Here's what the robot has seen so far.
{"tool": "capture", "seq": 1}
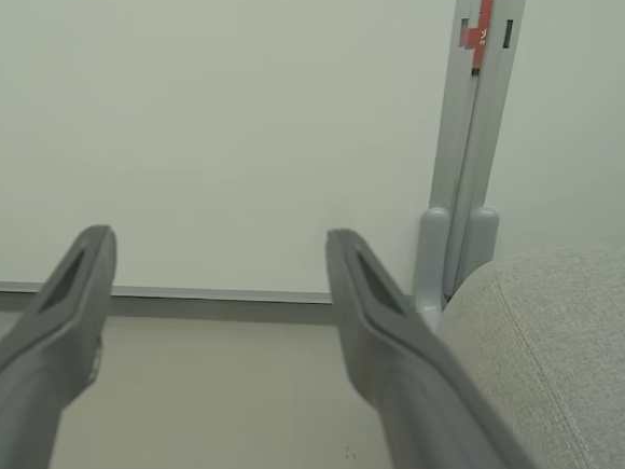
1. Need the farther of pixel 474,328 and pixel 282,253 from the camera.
pixel 282,253
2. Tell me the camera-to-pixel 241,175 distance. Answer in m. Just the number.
0.785
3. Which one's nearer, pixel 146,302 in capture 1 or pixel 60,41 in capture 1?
pixel 60,41 in capture 1
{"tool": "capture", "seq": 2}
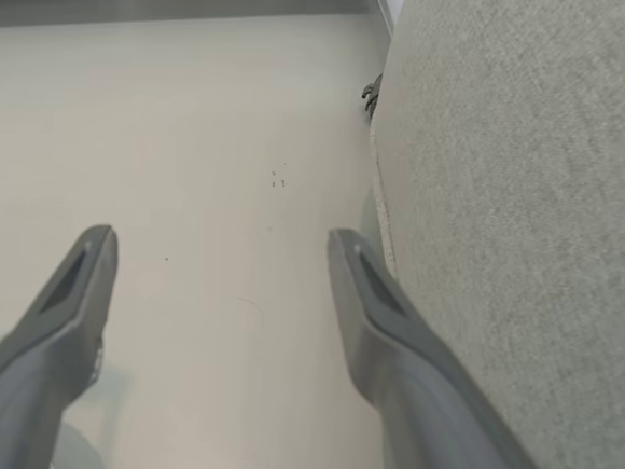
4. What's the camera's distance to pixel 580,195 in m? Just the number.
0.148
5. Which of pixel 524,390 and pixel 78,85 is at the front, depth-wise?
pixel 524,390
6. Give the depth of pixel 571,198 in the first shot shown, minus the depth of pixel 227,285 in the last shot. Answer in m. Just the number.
0.401
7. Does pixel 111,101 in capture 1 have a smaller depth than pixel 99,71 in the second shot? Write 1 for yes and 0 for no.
0
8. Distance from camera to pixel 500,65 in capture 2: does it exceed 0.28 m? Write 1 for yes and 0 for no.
0
